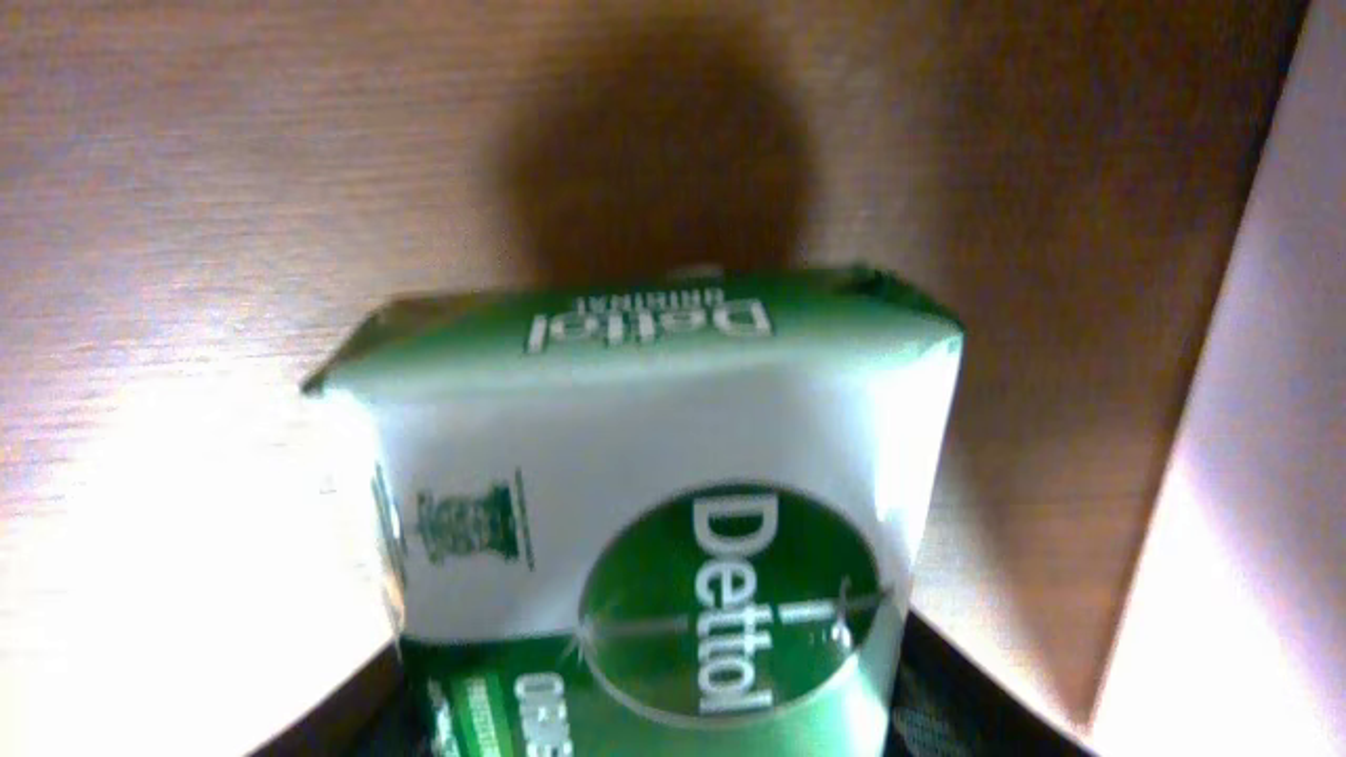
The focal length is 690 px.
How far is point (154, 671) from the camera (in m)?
0.139
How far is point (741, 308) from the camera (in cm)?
6.3
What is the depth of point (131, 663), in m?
0.138
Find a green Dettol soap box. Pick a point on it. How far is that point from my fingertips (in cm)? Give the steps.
Where the fingertips would meet: pixel (670, 622), depth ≈ 9.5 cm
Green Dettol soap box: pixel (655, 484), depth ≈ 5.7 cm
Ahead = object depth − fingertip depth = 5.7 − 9.5 = -3.8 cm
Right of the fingertips ≈ -0.1 cm
Down from the fingertips ≈ -2.5 cm
Straight-line distance = √(ahead² + right² + down²) = √((-3.8)² + (-0.1)² + (-2.5)²) = 4.5 cm
